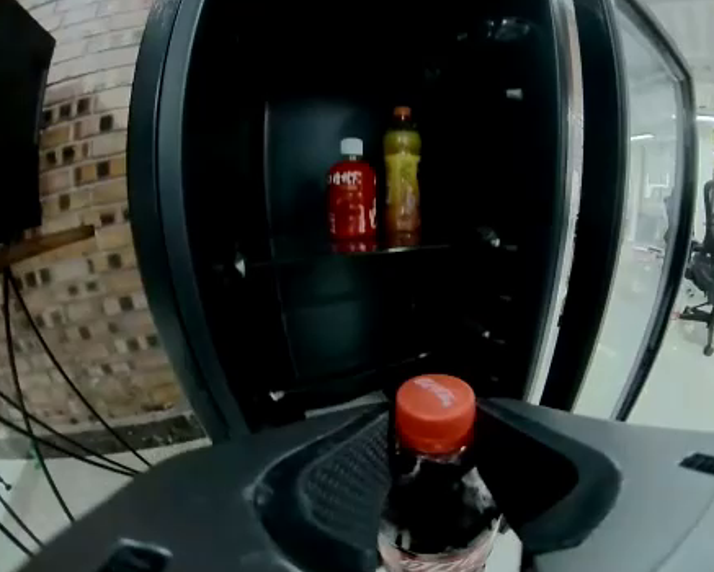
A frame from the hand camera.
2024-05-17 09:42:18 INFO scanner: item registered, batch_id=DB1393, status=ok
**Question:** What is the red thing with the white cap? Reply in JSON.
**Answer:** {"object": "bottle"}

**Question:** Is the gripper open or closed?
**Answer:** The gripper is closed around a bottle, with its jaws held apart by it.

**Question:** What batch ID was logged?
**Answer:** The logged batch ID is DB1393.

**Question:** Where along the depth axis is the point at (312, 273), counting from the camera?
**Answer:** 489 mm

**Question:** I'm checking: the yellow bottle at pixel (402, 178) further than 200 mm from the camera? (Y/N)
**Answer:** Y

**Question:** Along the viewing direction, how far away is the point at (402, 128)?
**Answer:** 356 mm

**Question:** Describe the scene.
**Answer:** A gripper holds a bottle of dark liquid in front of a black cabinet with its glass door open. Two more drinks stand on a shelf inside. A brick-patterned wall and some cables are on the left, and a bright room with a chair is on the right.

